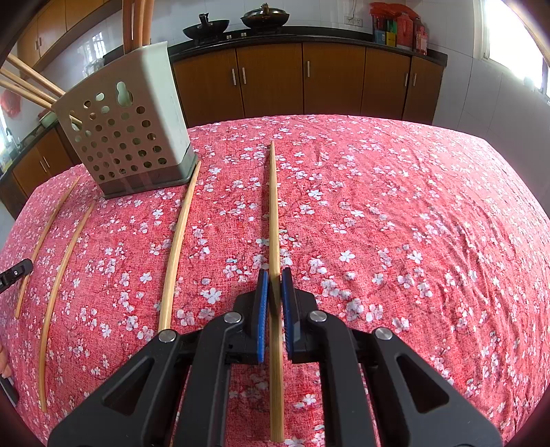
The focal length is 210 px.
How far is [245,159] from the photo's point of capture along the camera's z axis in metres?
0.221

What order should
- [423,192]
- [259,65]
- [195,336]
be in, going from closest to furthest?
[195,336], [423,192], [259,65]

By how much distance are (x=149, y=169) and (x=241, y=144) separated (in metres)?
0.113

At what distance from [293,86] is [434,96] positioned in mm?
1167

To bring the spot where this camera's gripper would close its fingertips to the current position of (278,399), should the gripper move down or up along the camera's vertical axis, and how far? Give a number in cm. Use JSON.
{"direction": "down", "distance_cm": 5.3}

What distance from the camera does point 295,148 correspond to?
0.231 meters

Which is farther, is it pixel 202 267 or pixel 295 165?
pixel 295 165

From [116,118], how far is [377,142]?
11.66 inches

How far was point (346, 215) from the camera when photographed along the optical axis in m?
0.163

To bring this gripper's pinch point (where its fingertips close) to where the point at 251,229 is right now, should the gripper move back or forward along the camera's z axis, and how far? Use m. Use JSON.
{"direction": "forward", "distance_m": 0.030}

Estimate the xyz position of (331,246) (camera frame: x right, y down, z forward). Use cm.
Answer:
(4.0, 1.6, 14.4)

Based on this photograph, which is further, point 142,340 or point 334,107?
point 334,107

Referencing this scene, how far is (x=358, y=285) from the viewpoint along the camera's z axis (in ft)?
0.402

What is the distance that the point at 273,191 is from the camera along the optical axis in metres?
0.178

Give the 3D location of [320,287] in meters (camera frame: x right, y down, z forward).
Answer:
(0.029, 0.040, 0.126)

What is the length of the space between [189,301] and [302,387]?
86 mm

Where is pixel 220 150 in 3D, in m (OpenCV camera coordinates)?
(-0.065, -0.087, 0.238)

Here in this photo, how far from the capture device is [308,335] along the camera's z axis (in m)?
0.073

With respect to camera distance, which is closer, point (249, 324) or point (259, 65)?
point (249, 324)

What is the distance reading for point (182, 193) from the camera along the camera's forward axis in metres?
0.193

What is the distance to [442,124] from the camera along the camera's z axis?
3.816ft

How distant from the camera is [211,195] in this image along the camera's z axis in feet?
0.610

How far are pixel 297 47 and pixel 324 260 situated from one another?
4.187 feet

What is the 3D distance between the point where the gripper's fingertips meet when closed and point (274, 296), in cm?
1.2

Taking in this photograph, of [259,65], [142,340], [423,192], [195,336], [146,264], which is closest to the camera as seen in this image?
[195,336]

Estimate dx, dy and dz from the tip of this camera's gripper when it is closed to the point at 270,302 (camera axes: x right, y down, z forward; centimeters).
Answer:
(-0.4, 0.9, -1.2)

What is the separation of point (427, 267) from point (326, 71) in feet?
4.349
